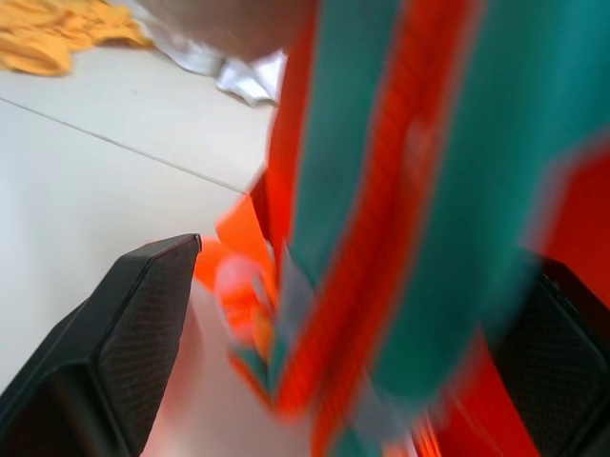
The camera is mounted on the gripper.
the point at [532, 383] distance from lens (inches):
2.9
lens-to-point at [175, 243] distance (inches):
3.4
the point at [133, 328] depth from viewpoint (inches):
2.5
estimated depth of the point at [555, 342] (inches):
2.7
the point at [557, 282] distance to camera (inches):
2.7
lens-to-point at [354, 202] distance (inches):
2.8
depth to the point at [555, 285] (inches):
2.7
